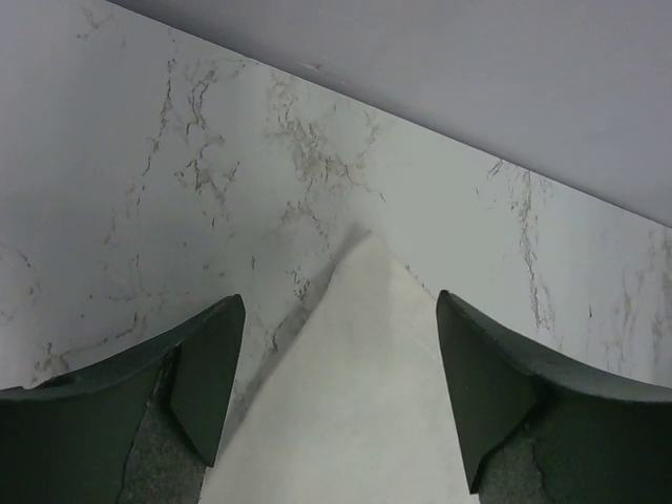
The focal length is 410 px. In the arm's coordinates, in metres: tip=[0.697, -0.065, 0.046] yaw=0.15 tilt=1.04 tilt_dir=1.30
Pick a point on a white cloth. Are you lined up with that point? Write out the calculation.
White cloth: pixel (349, 424)
Going straight down, the gripper lands at: (302, 300)
Offset right in the picture ≈ 0.026 m
Offset up in the picture ≈ -0.057 m
Picture right, in the arm's axes = (cos(yaw), sin(yaw)) = (cos(0.15), sin(0.15)) = (0.989, 0.149)
Picture up, in the arm's axes = (-sin(yaw), cos(yaw)) = (-0.149, 0.989)
Move = offset right × picture right + offset up × picture up = 0.026 × (0.989, 0.149) + (-0.057) × (-0.149, 0.989) = (0.034, -0.052) m
Goal = tip + move = (0.697, -0.065) + (0.034, -0.052) = (0.731, -0.117) m
Length of the move = √(0.034² + (-0.052)²) = 0.062 m
Lined up (within 0.02 m)? 0.062 ≥ 0.02, so no
